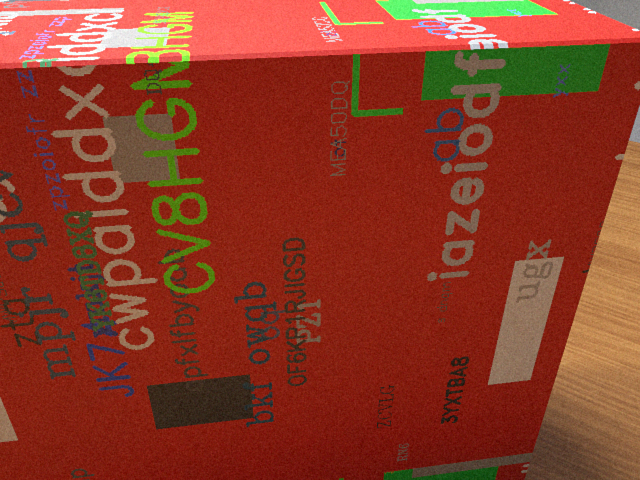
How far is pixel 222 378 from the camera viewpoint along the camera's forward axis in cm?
16.2

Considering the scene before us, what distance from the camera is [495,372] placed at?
0.18 m

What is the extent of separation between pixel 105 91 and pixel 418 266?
0.08 m

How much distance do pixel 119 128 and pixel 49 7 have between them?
5.4 centimetres

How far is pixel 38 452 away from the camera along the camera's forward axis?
166 millimetres

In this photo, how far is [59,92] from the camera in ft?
0.38

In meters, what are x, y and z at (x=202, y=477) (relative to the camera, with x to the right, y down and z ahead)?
(-0.036, 0.073, 0.183)

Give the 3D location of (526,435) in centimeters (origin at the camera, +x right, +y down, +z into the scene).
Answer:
(6.8, 6.4, 19.7)

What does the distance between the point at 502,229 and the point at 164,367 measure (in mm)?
94

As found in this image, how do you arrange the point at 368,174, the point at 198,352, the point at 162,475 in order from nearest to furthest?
the point at 368,174 → the point at 198,352 → the point at 162,475

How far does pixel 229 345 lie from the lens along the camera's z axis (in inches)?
6.13

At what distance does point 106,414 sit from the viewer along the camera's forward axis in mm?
162

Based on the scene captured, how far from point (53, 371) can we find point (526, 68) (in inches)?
5.26

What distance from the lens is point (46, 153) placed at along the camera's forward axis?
121 mm

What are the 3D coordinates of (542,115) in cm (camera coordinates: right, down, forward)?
(5.0, -2.8, 13.3)

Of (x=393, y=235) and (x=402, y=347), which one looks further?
(x=402, y=347)

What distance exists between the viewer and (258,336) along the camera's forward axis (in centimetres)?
15.6

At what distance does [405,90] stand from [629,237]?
0.28 m

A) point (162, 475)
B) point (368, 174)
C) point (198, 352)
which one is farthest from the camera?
point (162, 475)

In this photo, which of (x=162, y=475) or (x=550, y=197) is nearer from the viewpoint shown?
(x=550, y=197)

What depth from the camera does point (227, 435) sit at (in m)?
0.17

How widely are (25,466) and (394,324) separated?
0.11 metres
